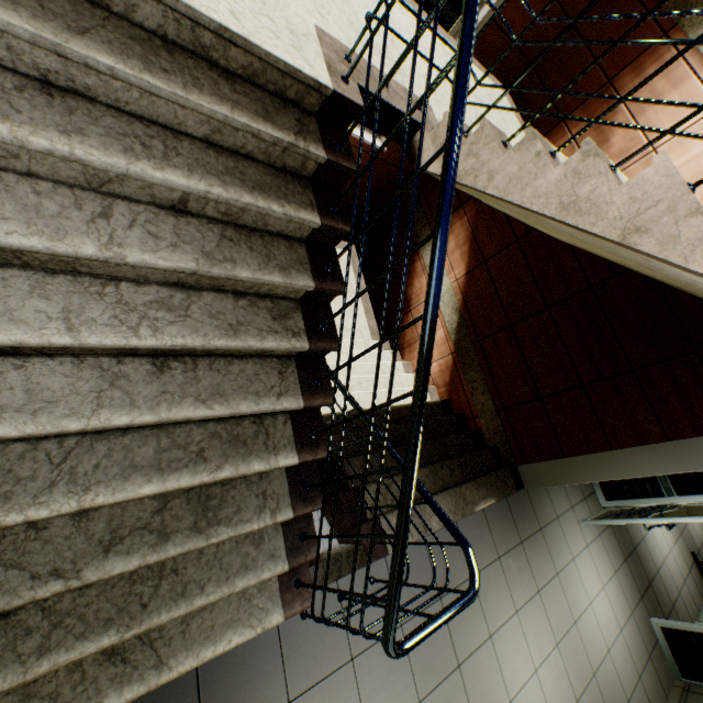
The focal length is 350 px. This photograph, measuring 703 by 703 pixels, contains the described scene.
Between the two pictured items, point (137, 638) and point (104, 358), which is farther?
point (137, 638)

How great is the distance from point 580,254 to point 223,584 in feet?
15.2

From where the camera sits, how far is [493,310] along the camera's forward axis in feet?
16.0

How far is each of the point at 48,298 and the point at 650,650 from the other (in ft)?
24.8

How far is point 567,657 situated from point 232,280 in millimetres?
5063

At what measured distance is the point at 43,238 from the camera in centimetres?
125

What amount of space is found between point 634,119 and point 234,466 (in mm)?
5030

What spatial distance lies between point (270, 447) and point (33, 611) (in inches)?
45.5

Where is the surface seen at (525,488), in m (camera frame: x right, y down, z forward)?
(2.22, 1.74, 4.48)

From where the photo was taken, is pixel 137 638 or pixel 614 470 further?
pixel 614 470

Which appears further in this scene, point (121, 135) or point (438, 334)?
point (438, 334)

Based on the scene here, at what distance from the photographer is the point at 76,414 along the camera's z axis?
1.39 meters

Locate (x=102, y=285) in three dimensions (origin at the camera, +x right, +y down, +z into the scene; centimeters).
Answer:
(-104, -28, 147)

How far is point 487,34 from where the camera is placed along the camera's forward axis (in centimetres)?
406

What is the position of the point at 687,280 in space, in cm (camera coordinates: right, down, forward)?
(186, -39, 194)

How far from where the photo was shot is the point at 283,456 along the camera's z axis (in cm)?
202

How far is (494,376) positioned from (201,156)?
4377 mm

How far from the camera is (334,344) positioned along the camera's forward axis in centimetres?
210

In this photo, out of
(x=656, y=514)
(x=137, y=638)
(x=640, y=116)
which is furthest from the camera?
(x=656, y=514)

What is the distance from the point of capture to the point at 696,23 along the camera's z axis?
10.8 feet

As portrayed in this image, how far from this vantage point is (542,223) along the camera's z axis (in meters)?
2.59

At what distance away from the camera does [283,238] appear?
1.94 metres

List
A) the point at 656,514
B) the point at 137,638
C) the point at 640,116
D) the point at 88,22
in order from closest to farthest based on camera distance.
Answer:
the point at 88,22 → the point at 137,638 → the point at 640,116 → the point at 656,514
